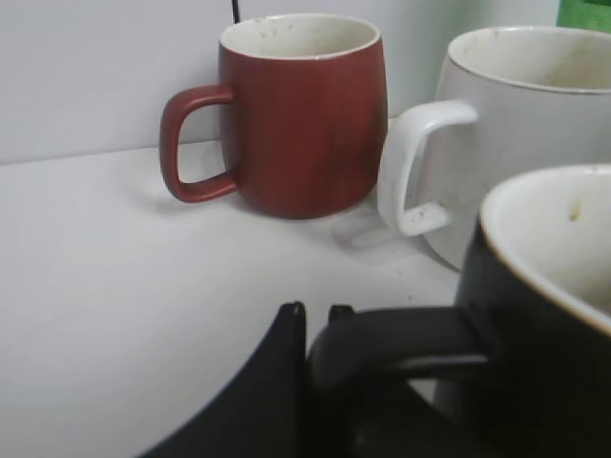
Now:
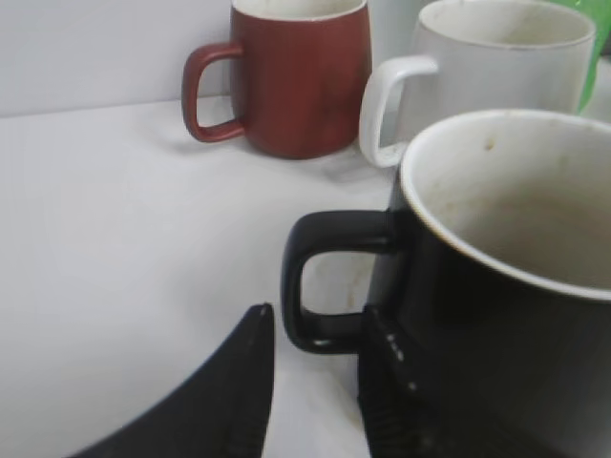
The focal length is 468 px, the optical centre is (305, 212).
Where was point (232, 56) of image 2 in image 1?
[220, 102]
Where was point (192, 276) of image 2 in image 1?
[163, 393]
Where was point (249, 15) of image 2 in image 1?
[241, 54]
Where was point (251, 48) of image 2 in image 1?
[243, 92]
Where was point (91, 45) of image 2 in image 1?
[61, 88]
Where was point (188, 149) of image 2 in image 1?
[170, 207]
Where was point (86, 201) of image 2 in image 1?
[39, 281]
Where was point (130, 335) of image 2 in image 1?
out of view
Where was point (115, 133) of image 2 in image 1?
[87, 189]
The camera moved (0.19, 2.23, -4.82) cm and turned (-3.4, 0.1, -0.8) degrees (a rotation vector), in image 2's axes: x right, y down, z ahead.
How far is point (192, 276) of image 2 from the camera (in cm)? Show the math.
In image 1: (163, 393)
Lens distortion: small
With the camera's turn undone = (163, 393) rotated by (3.4, -0.1, 0.8) degrees = (163, 360)
Shift in y = 360 - 276 = 84 px
Pixels from centre = 360 - 212 = 148 px
Depth = (focal length * move down - pixels from centre * move ahead) / shift = (468 * 2.23 - 148 * (-4.82)) / 84 = (1043.64 - (-713.36)) / 84 = 1757 / 84 = 20.9 cm
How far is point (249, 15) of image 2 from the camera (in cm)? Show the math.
In image 1: (241, 54)
Lens distortion: small
With the camera's turn undone = (241, 54) rotated by (3.4, -0.1, 0.8) degrees = (241, 21)
Shift in x = 241 - 249 = -8 px, too small to triangulate
Estimated depth: about 25.0 cm
